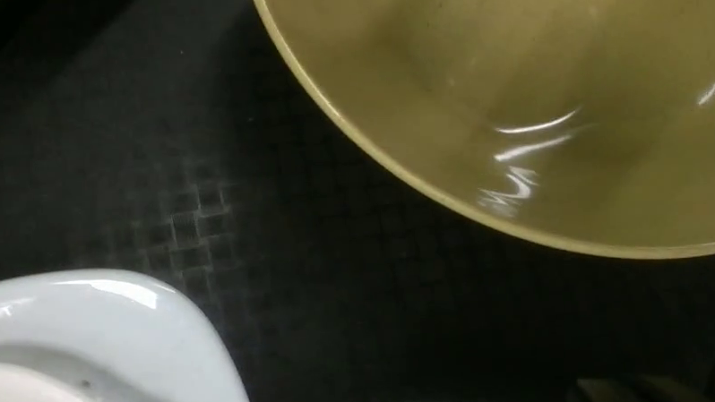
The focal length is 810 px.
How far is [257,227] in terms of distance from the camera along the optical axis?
11.25 inches

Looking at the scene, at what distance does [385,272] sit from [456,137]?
0.057 metres

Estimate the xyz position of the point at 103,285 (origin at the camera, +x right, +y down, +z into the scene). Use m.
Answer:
(-0.082, 0.027, 0.259)

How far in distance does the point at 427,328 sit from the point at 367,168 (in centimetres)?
6.3

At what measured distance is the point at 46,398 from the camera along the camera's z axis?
0.808 feet

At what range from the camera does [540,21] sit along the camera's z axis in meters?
0.332

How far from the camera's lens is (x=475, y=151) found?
0.299 m

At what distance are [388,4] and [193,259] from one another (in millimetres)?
124

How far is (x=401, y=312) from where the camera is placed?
0.283 meters

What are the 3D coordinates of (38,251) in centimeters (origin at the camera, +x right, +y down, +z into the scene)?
(-10.8, 1.7, 27.0)

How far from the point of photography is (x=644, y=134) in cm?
30.1

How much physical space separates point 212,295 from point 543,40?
0.166 meters

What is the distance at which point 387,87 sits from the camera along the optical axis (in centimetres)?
29.6

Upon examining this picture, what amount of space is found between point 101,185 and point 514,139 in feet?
0.501

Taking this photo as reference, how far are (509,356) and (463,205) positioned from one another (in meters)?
0.084

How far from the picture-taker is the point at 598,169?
0.953 ft

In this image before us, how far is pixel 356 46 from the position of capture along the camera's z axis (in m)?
0.293

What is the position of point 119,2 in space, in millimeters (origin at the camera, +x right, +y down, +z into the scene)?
(-91, -76, 309)
